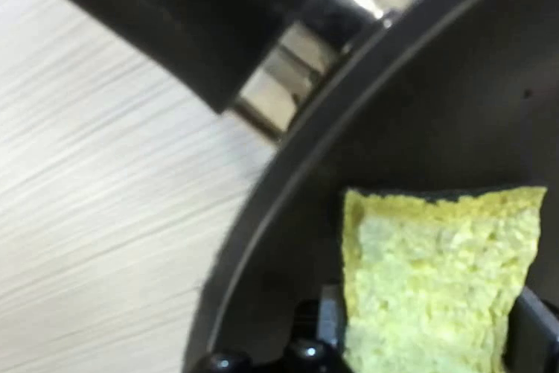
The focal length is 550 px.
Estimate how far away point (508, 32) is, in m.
0.126
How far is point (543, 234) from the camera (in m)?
0.158
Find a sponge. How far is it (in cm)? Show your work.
Position in the image: (438, 254)
Edges: (345, 302), (514, 299)
Size in pixels = √((514 − 345)² + (302 − 299)²) = 169 px
True size ≈ 4.5 cm
Distance from the camera = focal length × true size ÷ size in pixels = 550 × 4.5 ÷ 169 = 14.6 cm
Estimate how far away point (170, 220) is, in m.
0.180
